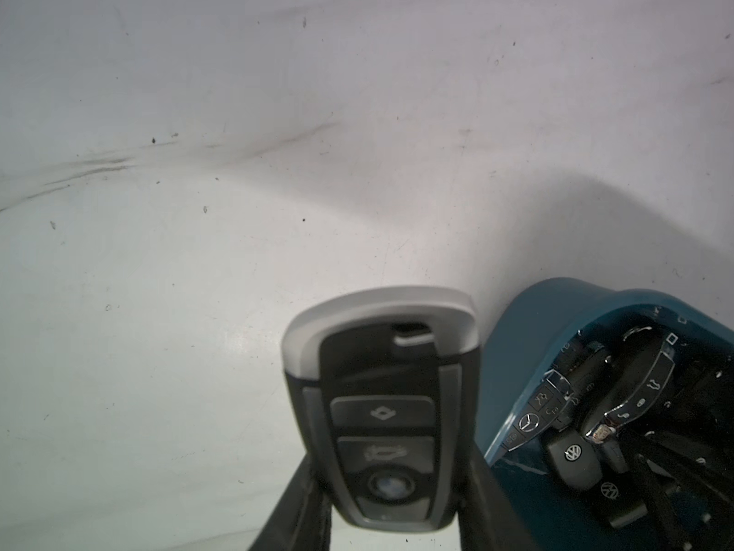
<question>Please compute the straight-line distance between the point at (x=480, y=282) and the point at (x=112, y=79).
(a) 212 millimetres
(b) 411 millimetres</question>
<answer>(a)</answer>
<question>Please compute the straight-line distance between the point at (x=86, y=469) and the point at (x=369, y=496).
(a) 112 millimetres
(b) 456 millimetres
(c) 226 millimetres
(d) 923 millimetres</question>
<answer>(c)</answer>
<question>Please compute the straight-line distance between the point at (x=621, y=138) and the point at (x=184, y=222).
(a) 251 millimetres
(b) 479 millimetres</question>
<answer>(a)</answer>
